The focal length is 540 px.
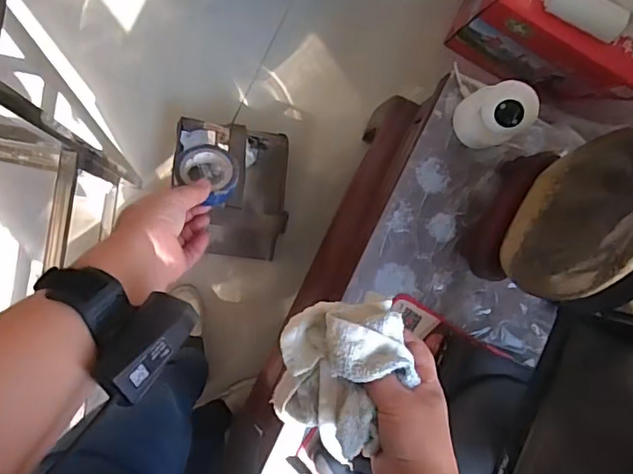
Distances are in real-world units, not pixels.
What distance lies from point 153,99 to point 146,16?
0.567 feet

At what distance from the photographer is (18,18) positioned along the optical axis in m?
1.09

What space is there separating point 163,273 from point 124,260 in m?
0.04

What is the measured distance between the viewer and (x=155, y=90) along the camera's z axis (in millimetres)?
1170

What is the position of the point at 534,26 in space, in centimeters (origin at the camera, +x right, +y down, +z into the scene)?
(43.9, -42.5, 108.3)

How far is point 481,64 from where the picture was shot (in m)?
1.26

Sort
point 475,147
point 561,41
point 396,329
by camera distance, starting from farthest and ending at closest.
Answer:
point 561,41
point 475,147
point 396,329

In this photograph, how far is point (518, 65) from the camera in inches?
46.66

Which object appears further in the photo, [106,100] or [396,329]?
[106,100]

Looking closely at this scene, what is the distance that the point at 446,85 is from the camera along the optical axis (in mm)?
834

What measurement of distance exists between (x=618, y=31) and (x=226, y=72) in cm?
80.3

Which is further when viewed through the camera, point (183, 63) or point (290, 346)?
point (183, 63)

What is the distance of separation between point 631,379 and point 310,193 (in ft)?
2.52

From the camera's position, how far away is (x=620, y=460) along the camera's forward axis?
594mm

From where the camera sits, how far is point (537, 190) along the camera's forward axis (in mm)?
723

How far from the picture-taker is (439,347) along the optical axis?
800 mm

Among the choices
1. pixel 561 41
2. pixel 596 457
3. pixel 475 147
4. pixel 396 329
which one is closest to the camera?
pixel 396 329

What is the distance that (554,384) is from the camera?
0.68m

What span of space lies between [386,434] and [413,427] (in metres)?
0.02

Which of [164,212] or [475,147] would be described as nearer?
[164,212]

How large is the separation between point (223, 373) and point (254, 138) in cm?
52.4

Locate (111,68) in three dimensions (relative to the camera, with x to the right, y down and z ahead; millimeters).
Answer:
(-440, -360, 1152)

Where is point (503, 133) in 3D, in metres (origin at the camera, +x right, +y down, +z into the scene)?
(0.262, -0.146, 0.755)
